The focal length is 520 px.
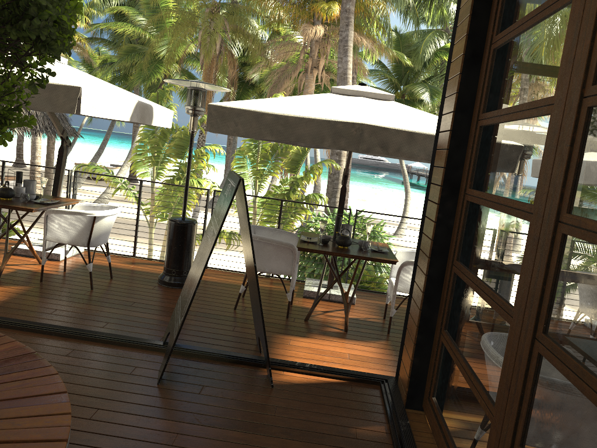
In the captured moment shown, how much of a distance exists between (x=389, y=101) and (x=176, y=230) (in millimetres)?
2527

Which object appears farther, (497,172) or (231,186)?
(231,186)

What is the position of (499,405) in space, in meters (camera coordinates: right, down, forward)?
(0.85, 0.81, 2.18)

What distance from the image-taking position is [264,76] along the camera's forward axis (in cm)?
3013

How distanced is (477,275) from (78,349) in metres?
2.78

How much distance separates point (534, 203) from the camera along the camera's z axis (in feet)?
7.03

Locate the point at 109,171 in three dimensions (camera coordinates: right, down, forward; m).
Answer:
(-4.36, -0.98, 11.92)

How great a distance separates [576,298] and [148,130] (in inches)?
456

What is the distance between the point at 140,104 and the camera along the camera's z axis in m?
5.22

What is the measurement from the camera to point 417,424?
3292 mm

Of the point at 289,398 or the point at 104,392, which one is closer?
the point at 104,392

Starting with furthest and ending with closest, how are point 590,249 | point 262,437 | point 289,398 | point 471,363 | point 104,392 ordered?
point 289,398, point 104,392, point 262,437, point 471,363, point 590,249

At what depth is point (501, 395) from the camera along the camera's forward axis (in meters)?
2.17

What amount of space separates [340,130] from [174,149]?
743 cm

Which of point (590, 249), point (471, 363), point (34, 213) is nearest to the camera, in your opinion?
point (590, 249)

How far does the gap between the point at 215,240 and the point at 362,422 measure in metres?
1.46

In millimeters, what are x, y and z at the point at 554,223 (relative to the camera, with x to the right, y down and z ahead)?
(945, 35, 1905)

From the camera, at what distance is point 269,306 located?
528 cm

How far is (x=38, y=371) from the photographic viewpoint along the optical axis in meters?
2.25

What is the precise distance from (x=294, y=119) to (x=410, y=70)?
30245mm

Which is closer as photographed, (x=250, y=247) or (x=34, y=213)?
(x=250, y=247)

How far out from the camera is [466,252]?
9.95ft

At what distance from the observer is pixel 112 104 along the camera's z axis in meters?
4.55
